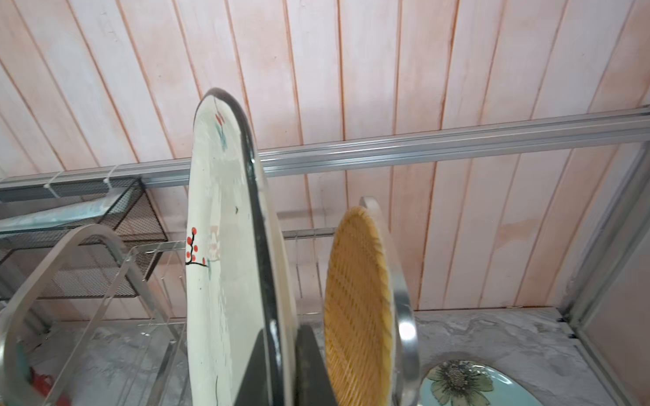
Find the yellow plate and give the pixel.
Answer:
(358, 318)

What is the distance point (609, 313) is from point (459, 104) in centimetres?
46.8

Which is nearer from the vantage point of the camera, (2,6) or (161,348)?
(2,6)

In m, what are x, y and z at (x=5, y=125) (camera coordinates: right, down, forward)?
(-0.522, -0.117, 0.401)

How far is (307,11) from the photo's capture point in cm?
35.6

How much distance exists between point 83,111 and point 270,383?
527 millimetres

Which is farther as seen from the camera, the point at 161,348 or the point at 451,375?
the point at 161,348

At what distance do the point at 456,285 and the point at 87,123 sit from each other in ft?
2.408

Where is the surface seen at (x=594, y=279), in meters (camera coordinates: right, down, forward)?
(0.467, 0.122, 0.608)

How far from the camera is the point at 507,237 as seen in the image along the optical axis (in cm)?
58.5

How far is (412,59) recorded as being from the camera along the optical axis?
39.7 centimetres

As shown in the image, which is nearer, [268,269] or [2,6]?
[268,269]

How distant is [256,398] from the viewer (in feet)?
0.210

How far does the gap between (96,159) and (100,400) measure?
1.450 ft

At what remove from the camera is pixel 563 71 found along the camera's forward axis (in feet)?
1.361

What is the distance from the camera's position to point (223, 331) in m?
0.178

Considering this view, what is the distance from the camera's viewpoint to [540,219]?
1.850ft

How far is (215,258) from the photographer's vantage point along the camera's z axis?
0.188m
